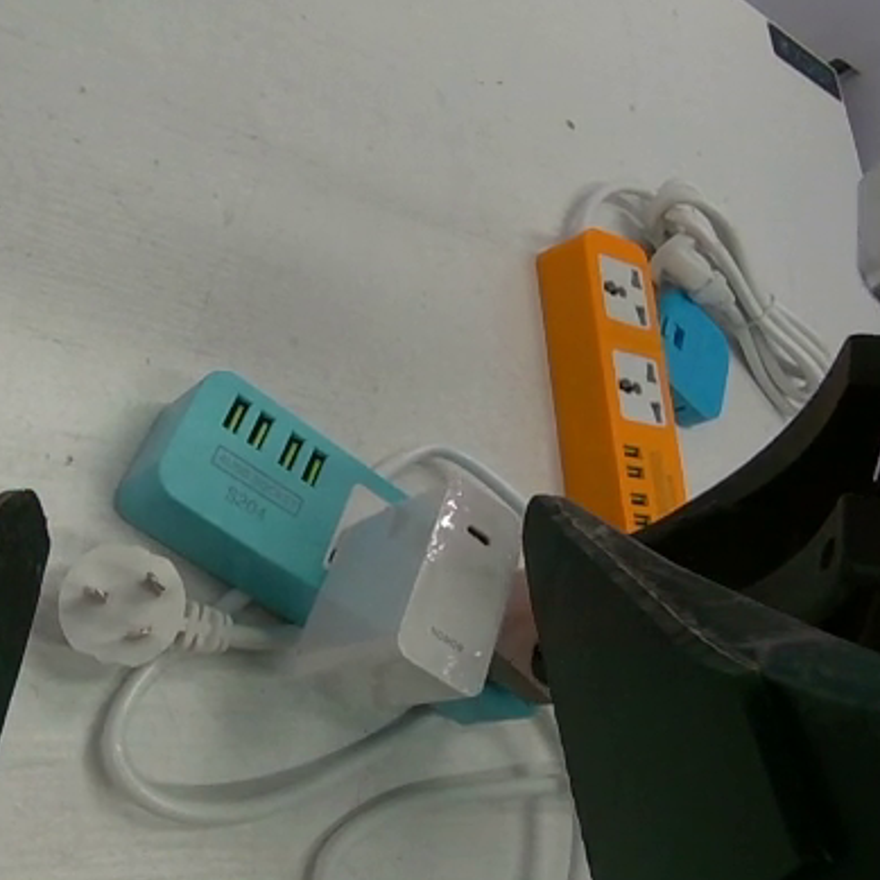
**Question:** Moving straight at a fixed speed, which of the teal power strip near (236, 485) or the orange power strip near (598, 306) would take the camera more seconds to touch?
**Answer:** the orange power strip

**Question:** From the camera's view, does putting your hand on the left side of the teal power strip near (236, 485) and pushing move the teal power strip near (236, 485) toward the white charger block near (403, 627)?
**Answer:** yes

**Question:** If the robot finishes with the orange power strip near (598, 306) and moves on to the teal power strip near (236, 485), is its sideways motion in the image to the left or right?
**Answer:** left

**Question:** With x set to the orange power strip near (598, 306)'s center column, would img[:, x:] contain the white charger block near (403, 627)'s center?
**Answer:** no

**Question:** In pixel coordinates with the origin at the top-left and y increasing downward, which has the larger y value: the teal power strip near (236, 485) or the white charger block near (403, 627)?
**Answer:** the white charger block

